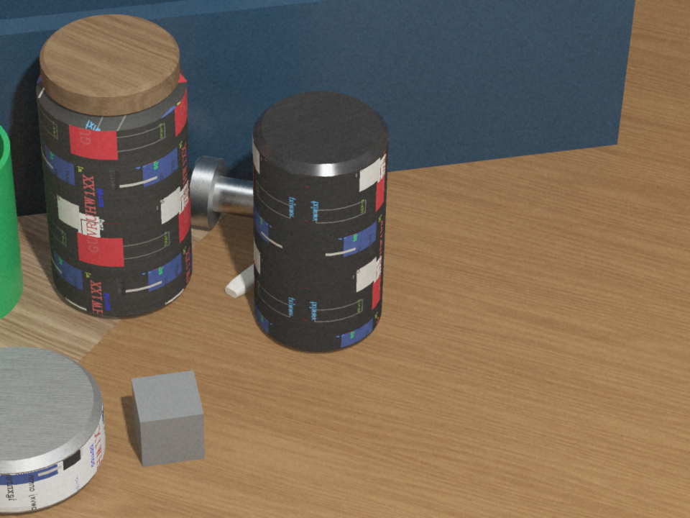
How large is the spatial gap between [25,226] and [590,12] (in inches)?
12.84

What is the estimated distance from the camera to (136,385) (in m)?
1.082

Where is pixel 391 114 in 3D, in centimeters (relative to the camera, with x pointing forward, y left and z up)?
(123.2, -2.5, 7.9)

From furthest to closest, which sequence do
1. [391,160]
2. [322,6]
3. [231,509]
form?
[391,160]
[322,6]
[231,509]

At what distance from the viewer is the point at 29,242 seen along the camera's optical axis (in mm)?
1206

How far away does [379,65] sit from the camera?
1208mm

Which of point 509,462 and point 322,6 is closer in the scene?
point 509,462

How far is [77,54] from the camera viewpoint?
1.089 metres

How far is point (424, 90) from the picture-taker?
1225mm

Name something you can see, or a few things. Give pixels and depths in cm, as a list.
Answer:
- jar [116, 164]: 109.0 cm

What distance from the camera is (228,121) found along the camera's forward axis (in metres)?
1.211

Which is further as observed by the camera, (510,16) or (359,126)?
(510,16)

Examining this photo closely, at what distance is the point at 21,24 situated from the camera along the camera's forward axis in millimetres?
1151

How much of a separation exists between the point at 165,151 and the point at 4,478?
180mm

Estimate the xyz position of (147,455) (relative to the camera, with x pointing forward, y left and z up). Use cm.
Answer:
(107.9, 9.5, -9.4)

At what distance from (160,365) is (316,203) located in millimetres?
128

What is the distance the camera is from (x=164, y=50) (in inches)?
43.03

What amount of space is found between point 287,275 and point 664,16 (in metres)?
0.381
